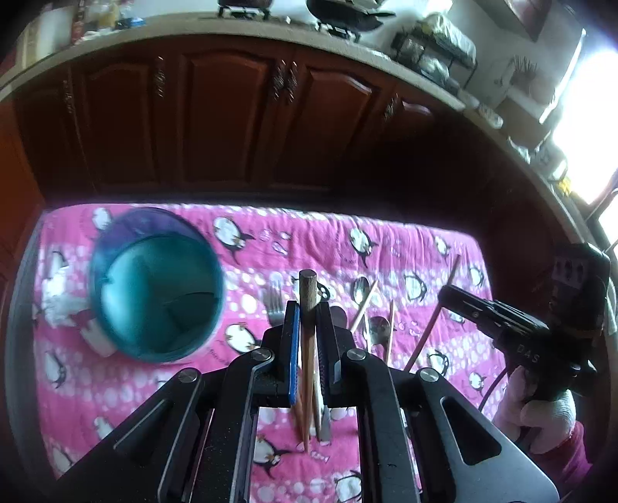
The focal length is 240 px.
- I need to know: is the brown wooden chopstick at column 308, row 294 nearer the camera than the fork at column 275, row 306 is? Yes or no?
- Yes.
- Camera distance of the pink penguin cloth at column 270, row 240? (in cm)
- 31.3 cm.
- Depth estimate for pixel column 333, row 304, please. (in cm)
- 32.7 cm.
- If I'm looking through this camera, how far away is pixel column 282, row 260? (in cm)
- 32.2 cm.
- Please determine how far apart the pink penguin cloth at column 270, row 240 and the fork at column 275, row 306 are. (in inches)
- 3.4 in.
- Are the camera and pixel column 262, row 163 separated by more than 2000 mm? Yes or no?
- No.
